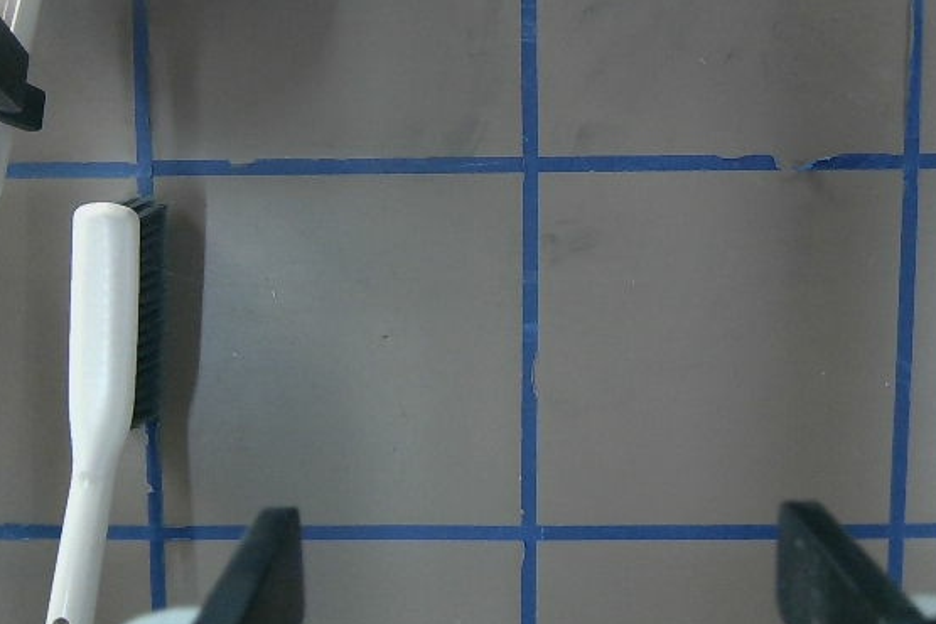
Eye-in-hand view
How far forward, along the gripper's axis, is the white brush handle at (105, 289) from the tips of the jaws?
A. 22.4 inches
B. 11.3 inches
B
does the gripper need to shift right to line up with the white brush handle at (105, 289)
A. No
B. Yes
A
